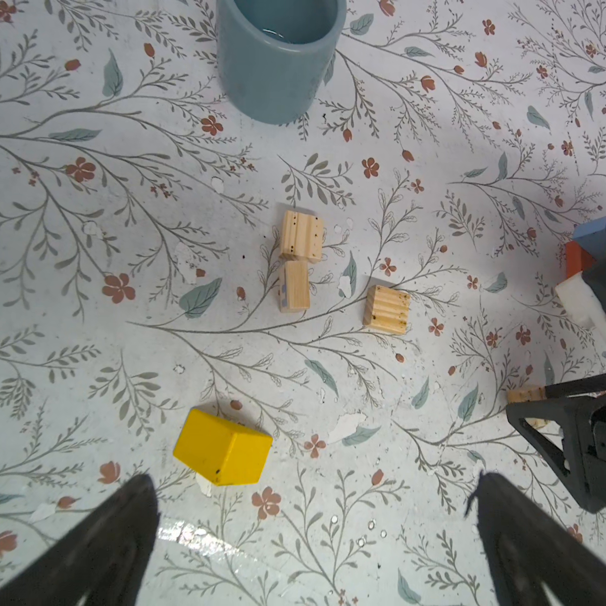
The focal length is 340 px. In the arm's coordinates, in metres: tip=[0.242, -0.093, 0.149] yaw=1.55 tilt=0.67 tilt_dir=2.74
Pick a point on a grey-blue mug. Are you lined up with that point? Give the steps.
Grey-blue mug: at (280, 59)
Spot straight below the gripper: (257, 412)
Offset right in the image ≈ 0.001 m
Offset up in the image ≈ 0.194 m
Image right, in the arm's axes = (cos(yaw), sin(yaw)) = (cos(1.55), sin(1.55)) = (0.021, 1.000)
Image up, in the arm's axes = (-sin(yaw), cos(yaw)) = (-1.000, 0.021)
Move = offset right × image right + offset up × image up = 0.001 × (0.021, 1.000) + 0.194 × (-1.000, 0.021) = (-0.194, 0.005) m
New position = tip + move = (0.242, -0.093) + (-0.194, 0.005) = (0.048, -0.088) m
Distance to move = √((-0.194)² + 0.005²) = 0.194 m
Lined up (within 0.02 m)? 0.194 ≥ 0.02, so no
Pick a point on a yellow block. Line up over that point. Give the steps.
Yellow block: at (223, 449)
Spot straight below the gripper: (257, 412)
Offset right in the image ≈ -0.022 m
Offset up in the image ≈ -0.014 m
Image right, in the arm's axes = (cos(yaw), sin(yaw)) = (cos(1.55), sin(1.55)) = (0.021, 1.000)
Image up, in the arm's axes = (-sin(yaw), cos(yaw)) = (-1.000, 0.021)
Move = offset right × image right + offset up × image up = -0.022 × (0.021, 1.000) + (-0.014) × (-1.000, 0.021) = (0.014, -0.022) m
New position = tip + move = (0.242, -0.093) + (0.014, -0.022) = (0.256, -0.115) m
Distance to move = √(0.014² + (-0.022)²) = 0.026 m
Already lined up (within 0.02 m)? 0.026 ≥ 0.02, so no
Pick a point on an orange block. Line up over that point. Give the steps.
Orange block: at (579, 255)
Spot straight below the gripper: (257, 412)
Offset right in the image ≈ 0.302 m
Offset up in the image ≈ 0.123 m
Image right, in the arm's axes = (cos(yaw), sin(yaw)) = (cos(1.55), sin(1.55)) = (0.021, 1.000)
Image up, in the arm's axes = (-sin(yaw), cos(yaw)) = (-1.000, 0.021)
Move = offset right × image right + offset up × image up = 0.302 × (0.021, 1.000) + 0.123 × (-1.000, 0.021) = (-0.117, 0.305) m
New position = tip + move = (0.242, -0.093) + (-0.117, 0.305) = (0.125, 0.212) m
Distance to move = √((-0.117)² + 0.305²) = 0.327 m
Already lined up (within 0.02 m)? 0.327 ≥ 0.02, so no
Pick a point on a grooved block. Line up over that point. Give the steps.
Grooved block: at (388, 304)
Spot straight below the gripper: (257, 412)
Offset right in the image ≈ 0.095 m
Offset up in the image ≈ 0.071 m
Image right, in the arm's axes = (cos(yaw), sin(yaw)) = (cos(1.55), sin(1.55)) = (0.021, 1.000)
Image up, in the arm's axes = (-sin(yaw), cos(yaw)) = (-1.000, 0.021)
Move = offset right × image right + offset up × image up = 0.095 × (0.021, 1.000) + 0.071 × (-1.000, 0.021) = (-0.069, 0.096) m
New position = tip + move = (0.242, -0.093) + (-0.069, 0.096) = (0.173, 0.003) m
Distance to move = √((-0.069)² + 0.096²) = 0.118 m
Already lined up (within 0.02 m)? 0.118 ≥ 0.02, so no
